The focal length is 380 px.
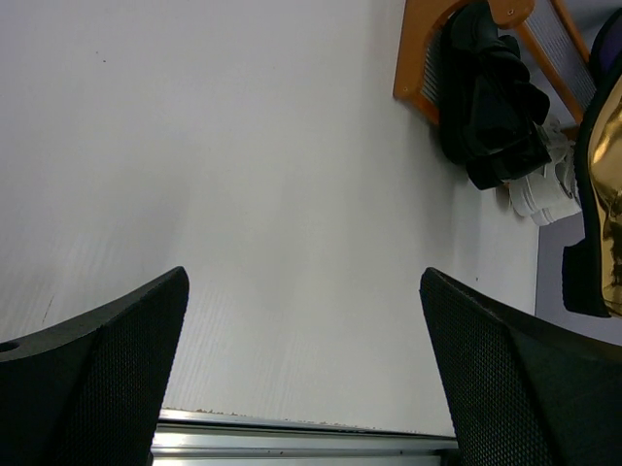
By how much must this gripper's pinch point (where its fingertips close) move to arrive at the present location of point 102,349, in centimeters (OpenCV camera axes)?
(-4.6, 0.9, -6.0)

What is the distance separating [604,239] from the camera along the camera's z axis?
0.363m

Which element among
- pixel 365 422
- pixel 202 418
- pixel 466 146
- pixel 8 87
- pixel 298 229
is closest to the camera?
pixel 8 87

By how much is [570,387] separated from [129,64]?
0.338 m

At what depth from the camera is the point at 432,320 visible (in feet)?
0.457

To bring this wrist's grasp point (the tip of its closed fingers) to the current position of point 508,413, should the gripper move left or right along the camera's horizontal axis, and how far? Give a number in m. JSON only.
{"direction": "right", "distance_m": 0.049}

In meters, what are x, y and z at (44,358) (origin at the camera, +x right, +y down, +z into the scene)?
(-0.051, 0.023, 0.071)

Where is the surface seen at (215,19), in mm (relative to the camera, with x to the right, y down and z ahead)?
(-89, -199, 350)

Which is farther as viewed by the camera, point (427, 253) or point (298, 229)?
point (427, 253)

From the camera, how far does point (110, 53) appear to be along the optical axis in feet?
0.943

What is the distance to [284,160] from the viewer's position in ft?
1.267

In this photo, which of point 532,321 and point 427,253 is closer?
point 532,321

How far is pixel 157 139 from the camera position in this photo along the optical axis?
1.002 ft

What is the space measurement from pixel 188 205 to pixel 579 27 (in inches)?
30.02

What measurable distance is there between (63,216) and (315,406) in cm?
28.5

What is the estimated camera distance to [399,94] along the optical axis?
510 millimetres

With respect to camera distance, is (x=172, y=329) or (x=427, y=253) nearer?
(x=172, y=329)

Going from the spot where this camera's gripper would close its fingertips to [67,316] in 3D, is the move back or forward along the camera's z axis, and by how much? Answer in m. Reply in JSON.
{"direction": "forward", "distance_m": 0.106}

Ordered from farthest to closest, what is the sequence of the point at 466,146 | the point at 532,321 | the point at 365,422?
the point at 466,146
the point at 365,422
the point at 532,321

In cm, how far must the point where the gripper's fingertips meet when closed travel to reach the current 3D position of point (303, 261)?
24.2

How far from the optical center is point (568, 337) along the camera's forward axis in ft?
0.280

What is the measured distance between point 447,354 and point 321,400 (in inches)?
11.80

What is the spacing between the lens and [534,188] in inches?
25.50

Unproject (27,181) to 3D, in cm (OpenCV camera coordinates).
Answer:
(-18.7, -3.6, 24.8)

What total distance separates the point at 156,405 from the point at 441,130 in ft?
1.699

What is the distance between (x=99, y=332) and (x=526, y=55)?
25.25 inches

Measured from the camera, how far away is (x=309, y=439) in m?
0.378
